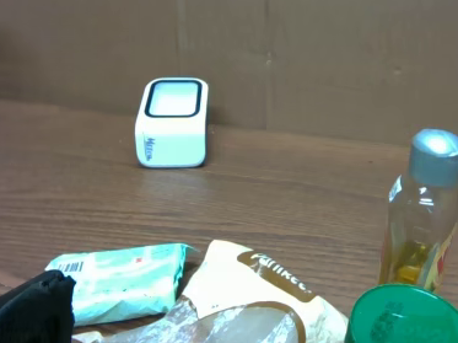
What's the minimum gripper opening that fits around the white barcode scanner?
~8.9 centimetres

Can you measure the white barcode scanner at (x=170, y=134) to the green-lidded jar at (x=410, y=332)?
~38.2 centimetres

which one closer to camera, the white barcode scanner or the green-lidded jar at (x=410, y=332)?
The green-lidded jar

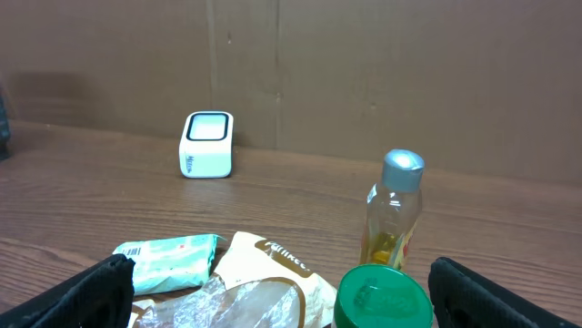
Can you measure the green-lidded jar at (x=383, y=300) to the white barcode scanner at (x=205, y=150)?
~38.3 centimetres

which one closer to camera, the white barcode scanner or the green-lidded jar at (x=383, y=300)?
The green-lidded jar

